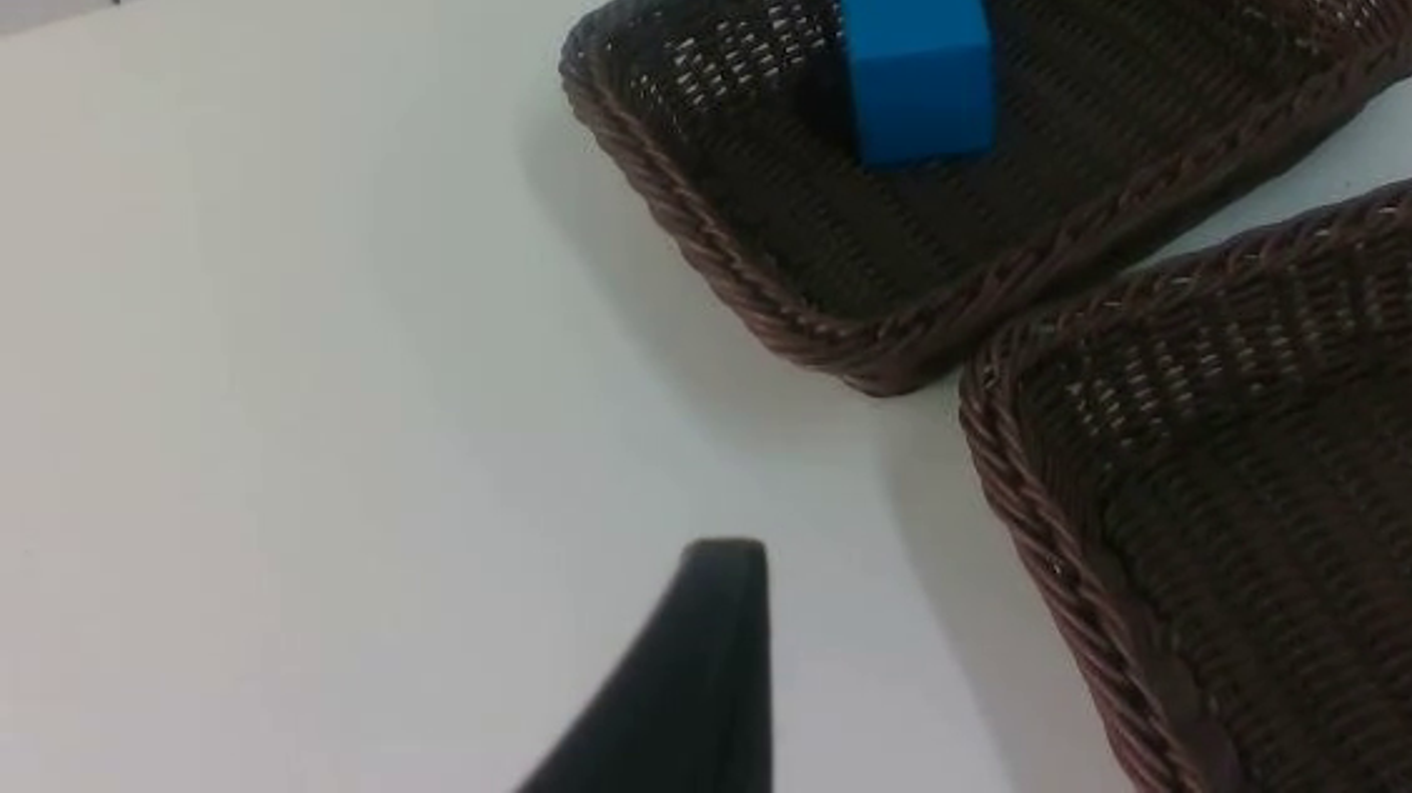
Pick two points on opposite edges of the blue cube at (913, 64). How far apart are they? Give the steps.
Real size ≈ 4.8 cm
Edges: (850, 73), (989, 55)
Size in pixels = sqrt((989 - 850)^2 + (73 - 55)^2) = 140 px
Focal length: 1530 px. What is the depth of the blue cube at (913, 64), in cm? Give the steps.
Depth = focal length * real size / size in pixels = 1530 * 4.8 / 140 = 52.5 cm
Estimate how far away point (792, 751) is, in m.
0.441
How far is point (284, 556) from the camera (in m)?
0.497
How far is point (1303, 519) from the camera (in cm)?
46.1
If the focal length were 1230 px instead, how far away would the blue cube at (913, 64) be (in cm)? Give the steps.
Depth = focal length * real size / size in pixels = 1230 * 4.8 / 140 = 42.2 cm
